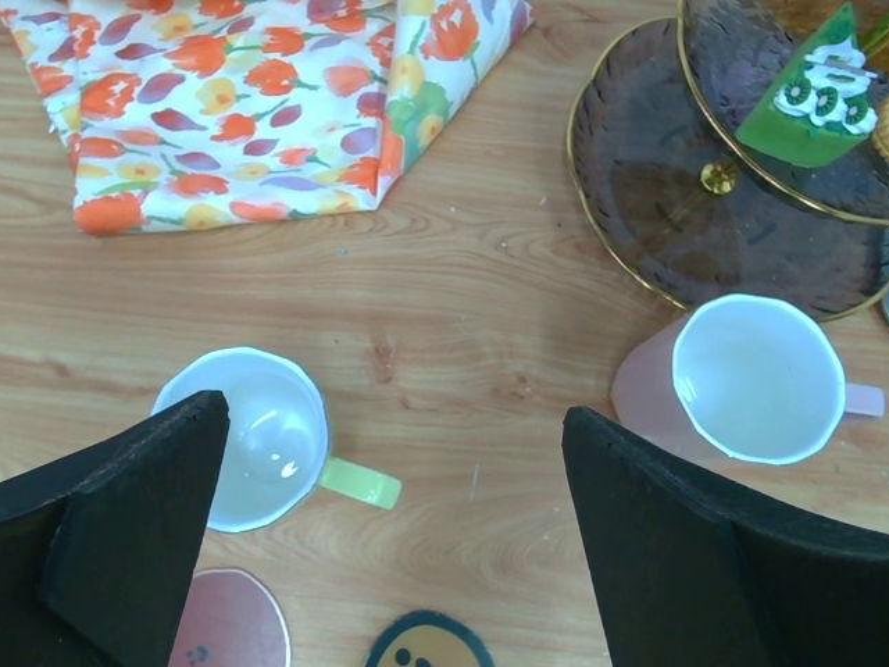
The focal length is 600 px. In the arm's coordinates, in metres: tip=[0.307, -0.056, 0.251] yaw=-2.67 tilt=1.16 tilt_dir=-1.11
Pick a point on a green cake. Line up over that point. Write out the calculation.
Green cake: pixel (809, 121)
Where the gripper would land: (390, 475)
Error right in the picture ~ 0.196 m
Error up in the picture ~ 0.159 m
Picture right, in the arm's axes = (cos(yaw), sin(yaw)) = (cos(-2.67), sin(-2.67)) = (-0.891, -0.454)
Picture up, in the arm's axes = (-sin(yaw), cos(yaw)) = (0.454, -0.891)
Move = error right * picture right + error up * picture up = 0.196 * (-0.891, -0.454) + 0.159 * (0.454, -0.891) = (-0.102, -0.231) m
New position = tip + move = (0.307, -0.056) + (-0.102, -0.231) = (0.205, -0.287) m
Length of the move = sqrt((-0.102)**2 + (-0.231)**2) = 0.253 m
Lined up to begin with (within 0.02 m)? 0.253 >= 0.02, so no
